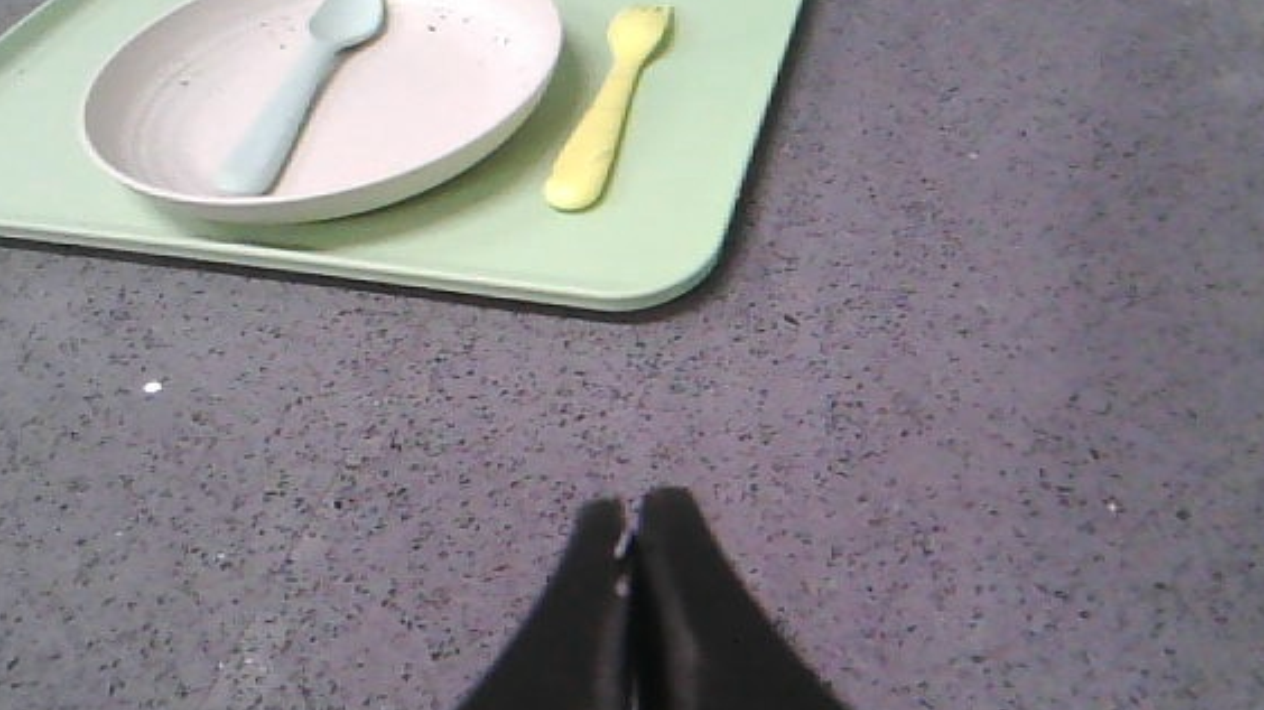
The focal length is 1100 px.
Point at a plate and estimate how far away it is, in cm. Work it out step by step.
Pixel: (426, 99)
Edge pixels: (83, 137), (562, 41)
Size in pixels = sqrt((562 - 83)**2 + (137 - 41)**2) = 489 px
Real size ~ 19.1 cm
Distance from the camera = focal length * real size / size in pixels = 1100 * 19.1 / 489 = 43.0 cm
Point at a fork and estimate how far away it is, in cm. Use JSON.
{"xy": [635, 32], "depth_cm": 49.4}
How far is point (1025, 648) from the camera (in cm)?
27.2
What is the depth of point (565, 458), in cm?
32.8
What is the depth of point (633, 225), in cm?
40.4
